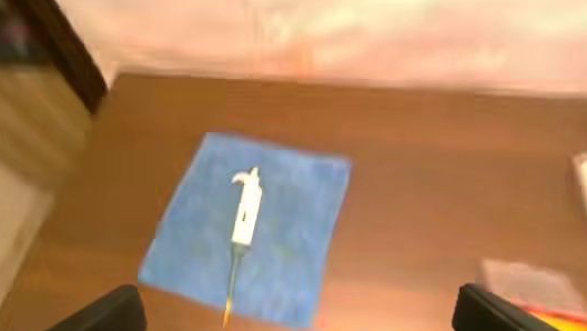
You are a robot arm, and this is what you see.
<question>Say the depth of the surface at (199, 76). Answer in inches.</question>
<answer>It's about 30.7in away.</answer>
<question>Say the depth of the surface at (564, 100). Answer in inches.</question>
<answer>It's about 28.5in away.</answer>
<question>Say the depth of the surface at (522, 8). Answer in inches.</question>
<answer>It's about 23.1in away.</answer>
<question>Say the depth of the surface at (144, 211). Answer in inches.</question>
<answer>It's about 24.4in away.</answer>
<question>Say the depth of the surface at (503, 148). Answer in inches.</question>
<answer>It's about 26.5in away.</answer>
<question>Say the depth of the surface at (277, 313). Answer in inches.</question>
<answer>It's about 21.0in away.</answer>
